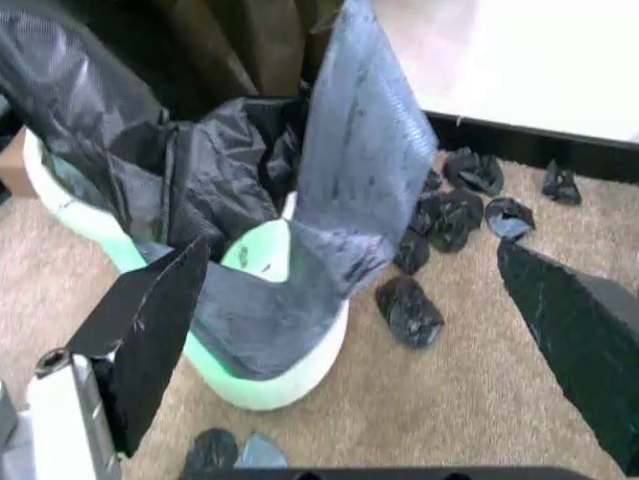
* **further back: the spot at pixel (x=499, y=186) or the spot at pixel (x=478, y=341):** the spot at pixel (x=499, y=186)
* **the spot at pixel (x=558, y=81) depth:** 483 millimetres
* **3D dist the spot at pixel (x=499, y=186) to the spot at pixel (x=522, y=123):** 82 millimetres
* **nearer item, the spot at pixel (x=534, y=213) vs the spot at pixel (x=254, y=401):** the spot at pixel (x=254, y=401)
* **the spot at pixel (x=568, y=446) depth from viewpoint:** 353 millimetres
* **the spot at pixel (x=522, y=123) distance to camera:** 534 millimetres
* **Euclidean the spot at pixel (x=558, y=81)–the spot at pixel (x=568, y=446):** 364 millimetres
